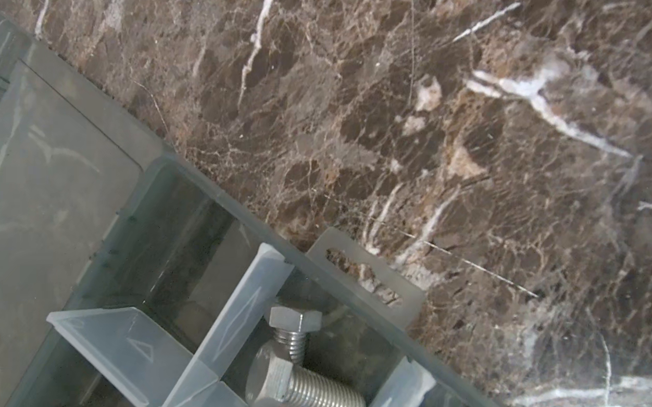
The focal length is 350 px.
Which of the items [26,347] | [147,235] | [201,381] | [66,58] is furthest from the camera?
[66,58]

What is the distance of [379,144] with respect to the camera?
0.18m

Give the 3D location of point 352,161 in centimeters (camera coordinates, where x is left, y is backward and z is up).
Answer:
(-1.2, -18.2, 1.9)

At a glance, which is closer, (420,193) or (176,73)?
(420,193)

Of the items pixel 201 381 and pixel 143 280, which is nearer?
pixel 201 381

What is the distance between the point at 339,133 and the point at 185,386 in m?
0.13

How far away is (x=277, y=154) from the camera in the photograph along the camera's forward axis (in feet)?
0.62

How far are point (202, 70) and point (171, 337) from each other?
0.469 feet

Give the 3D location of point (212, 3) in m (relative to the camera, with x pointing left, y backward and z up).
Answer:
(0.068, -0.214, 0.109)

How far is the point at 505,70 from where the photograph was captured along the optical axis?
0.18 meters

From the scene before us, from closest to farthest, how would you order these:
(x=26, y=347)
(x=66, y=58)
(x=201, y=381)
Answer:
1. (x=201, y=381)
2. (x=26, y=347)
3. (x=66, y=58)

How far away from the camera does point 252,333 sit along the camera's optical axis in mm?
171

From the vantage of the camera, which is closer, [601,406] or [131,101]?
[601,406]

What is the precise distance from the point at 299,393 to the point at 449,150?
0.12 m

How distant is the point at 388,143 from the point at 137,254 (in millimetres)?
133

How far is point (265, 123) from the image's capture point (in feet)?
0.64

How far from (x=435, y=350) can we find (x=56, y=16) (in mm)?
309

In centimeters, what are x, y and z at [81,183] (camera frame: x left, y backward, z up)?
(15.5, -20.8, 1.2)

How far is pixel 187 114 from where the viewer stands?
0.20 metres

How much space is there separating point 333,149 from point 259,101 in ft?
0.16

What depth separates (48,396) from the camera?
0.502 ft

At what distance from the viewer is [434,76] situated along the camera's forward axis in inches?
7.19

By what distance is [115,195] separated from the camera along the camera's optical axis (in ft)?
0.66
